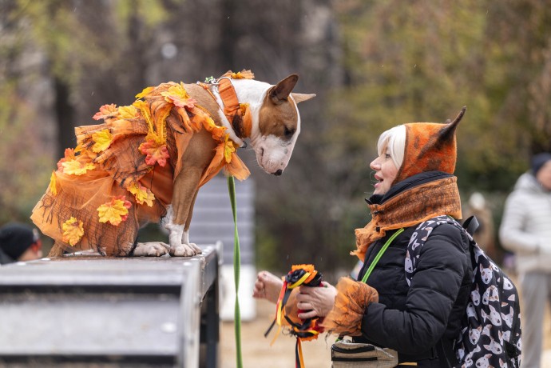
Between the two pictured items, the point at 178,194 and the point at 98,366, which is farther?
the point at 178,194

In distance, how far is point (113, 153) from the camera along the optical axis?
6535 mm

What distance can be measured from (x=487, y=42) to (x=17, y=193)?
1656 cm

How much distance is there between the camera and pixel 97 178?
664cm

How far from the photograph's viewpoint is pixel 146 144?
21.5 ft

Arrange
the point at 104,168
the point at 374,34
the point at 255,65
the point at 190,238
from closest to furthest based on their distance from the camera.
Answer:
the point at 104,168, the point at 190,238, the point at 374,34, the point at 255,65

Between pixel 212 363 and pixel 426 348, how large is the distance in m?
3.88

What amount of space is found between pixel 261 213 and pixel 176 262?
87.6ft

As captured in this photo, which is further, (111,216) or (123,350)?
(111,216)

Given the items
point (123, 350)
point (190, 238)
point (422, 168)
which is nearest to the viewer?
point (123, 350)

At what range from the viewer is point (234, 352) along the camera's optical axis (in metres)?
19.5

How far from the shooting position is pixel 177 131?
6520 millimetres

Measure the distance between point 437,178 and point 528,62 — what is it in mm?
17198

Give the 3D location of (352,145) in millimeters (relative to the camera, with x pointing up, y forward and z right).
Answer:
(997, 37812, 1984)

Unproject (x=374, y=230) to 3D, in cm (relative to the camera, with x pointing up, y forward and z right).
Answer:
(-18, 562, 38)

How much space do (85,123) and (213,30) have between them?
160 inches

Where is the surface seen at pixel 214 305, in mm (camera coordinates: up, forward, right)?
(-719, 8734, -363)

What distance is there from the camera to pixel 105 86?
3378cm

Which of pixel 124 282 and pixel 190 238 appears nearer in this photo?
pixel 124 282

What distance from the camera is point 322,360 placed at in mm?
17609

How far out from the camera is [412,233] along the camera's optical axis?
5270 mm

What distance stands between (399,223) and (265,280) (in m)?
0.94

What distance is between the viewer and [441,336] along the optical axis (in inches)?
203
